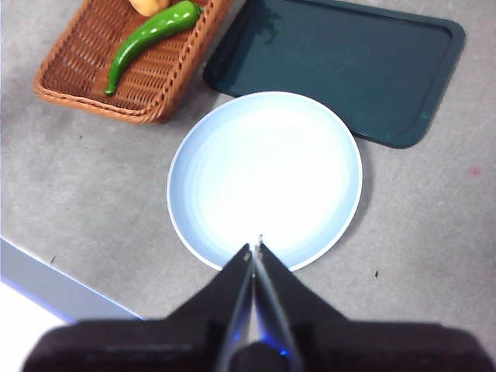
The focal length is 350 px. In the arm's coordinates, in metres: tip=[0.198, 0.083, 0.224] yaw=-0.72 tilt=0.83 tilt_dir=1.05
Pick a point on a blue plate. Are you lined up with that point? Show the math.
Blue plate: at (263, 174)
Going straight down, the gripper lands at: (302, 319)
Offset right in the picture: about -0.034 m
Offset up in the picture: about 0.145 m
Picture right, in the arm's axes = (cos(yaw), sin(yaw)) = (cos(-0.72), sin(-0.72)) = (0.752, -0.659)
Picture up, in the arm's axes = (-sin(yaw), cos(yaw)) = (0.659, 0.752)
Move = offset right * picture right + offset up * picture up = -0.034 * (0.752, -0.659) + 0.145 * (0.659, 0.752) = (0.070, 0.131) m
New position = tip + move = (0.198, 0.083) + (0.070, 0.131) = (0.268, 0.214) m
Length of the move = sqrt(0.070^2 + 0.131^2) = 0.149 m
Lined up (within 0.02 m)? 0.149 >= 0.02, so no
